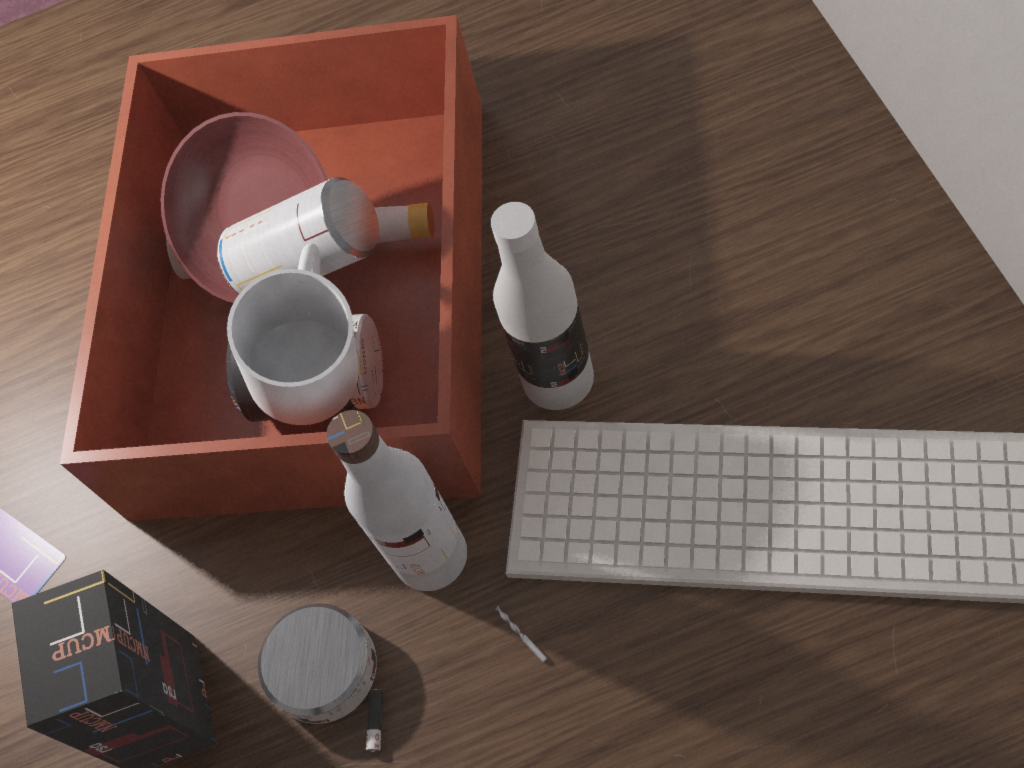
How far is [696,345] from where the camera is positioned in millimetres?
1050

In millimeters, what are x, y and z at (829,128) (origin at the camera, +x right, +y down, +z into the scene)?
(282, -227, 1127)

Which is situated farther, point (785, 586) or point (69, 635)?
point (785, 586)

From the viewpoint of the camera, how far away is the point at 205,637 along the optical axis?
1003 millimetres

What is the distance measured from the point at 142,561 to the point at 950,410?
2.160ft

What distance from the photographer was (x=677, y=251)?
1095 millimetres

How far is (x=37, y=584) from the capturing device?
41.28 inches

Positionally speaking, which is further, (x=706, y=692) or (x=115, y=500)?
(x=115, y=500)

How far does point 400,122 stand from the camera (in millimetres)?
1207

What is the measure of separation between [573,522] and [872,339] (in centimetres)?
28.6

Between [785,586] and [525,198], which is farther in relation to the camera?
[525,198]

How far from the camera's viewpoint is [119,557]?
1048 mm

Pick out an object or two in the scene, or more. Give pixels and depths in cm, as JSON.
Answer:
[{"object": "keyboard", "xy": [772, 509], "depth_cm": 95.7}, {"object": "box", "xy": [110, 674], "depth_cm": 82.6}]

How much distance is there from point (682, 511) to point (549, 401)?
144 millimetres

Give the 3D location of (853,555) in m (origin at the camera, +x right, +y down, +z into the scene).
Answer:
(0.250, 0.126, 0.931)

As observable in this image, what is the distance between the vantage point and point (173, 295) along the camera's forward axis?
1.158m

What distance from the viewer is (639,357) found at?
105.4cm

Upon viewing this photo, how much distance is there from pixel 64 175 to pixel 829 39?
2.447 feet
